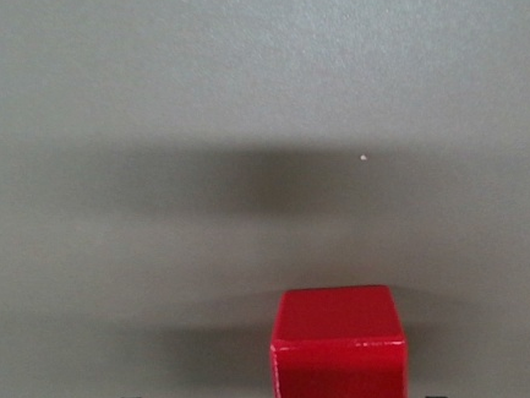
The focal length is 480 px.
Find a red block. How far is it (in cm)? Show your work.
Position in the image: (339, 339)
Opposite edges: (273, 373), (405, 366)
Apparent size = √((405 - 273)² + (373 - 366)²) = 132 px
Real size ≈ 4.8 cm
Distance from the camera = focal length × real size / apparent size = 480 × 4.8 / 132 = 17.5 cm
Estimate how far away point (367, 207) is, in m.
0.206
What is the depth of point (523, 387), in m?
0.231
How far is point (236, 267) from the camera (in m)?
0.213
